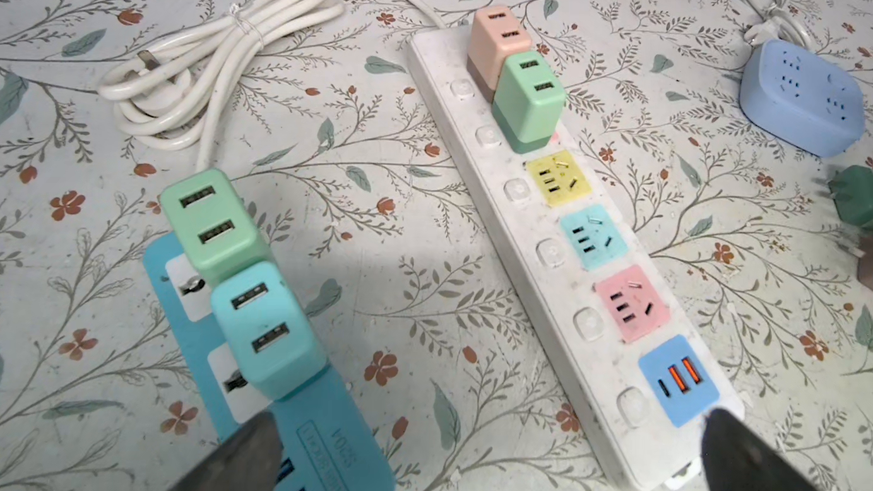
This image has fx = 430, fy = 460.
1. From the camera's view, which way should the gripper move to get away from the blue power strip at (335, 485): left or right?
right
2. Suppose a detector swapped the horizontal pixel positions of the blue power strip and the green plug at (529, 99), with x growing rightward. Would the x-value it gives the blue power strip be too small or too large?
too large
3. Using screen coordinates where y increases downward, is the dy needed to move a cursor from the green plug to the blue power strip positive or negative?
positive
